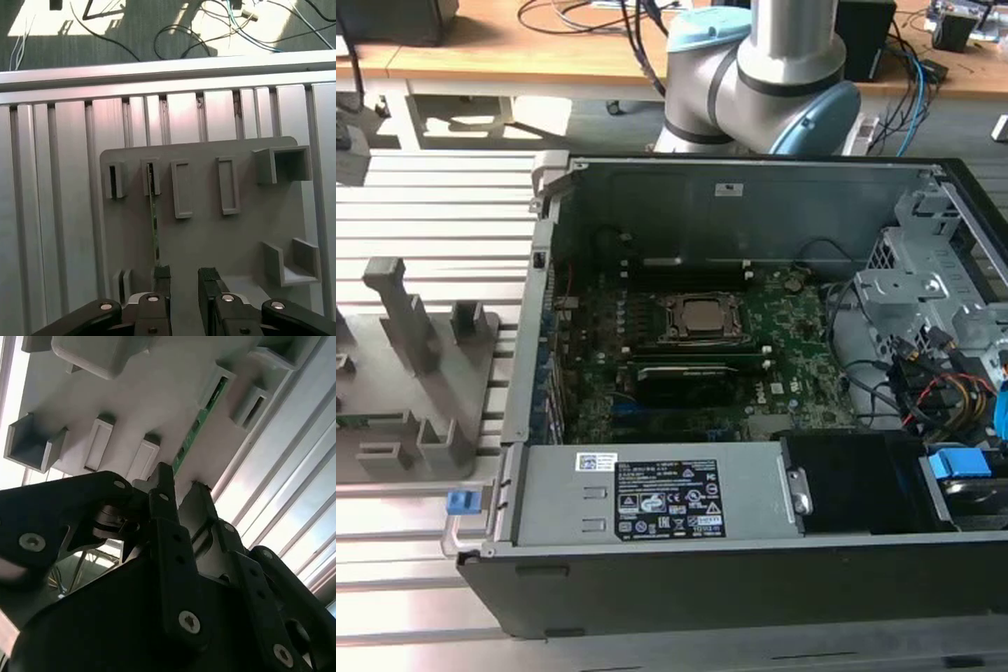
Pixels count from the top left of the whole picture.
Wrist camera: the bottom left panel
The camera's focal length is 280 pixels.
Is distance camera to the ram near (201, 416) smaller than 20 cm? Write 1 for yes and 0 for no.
0
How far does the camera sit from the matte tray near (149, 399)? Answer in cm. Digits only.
25.0
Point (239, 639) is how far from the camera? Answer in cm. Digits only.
7.5
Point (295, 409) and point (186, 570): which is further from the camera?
point (295, 409)
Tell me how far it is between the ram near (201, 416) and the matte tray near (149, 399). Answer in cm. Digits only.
4.9
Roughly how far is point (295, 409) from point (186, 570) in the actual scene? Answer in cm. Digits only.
23.8
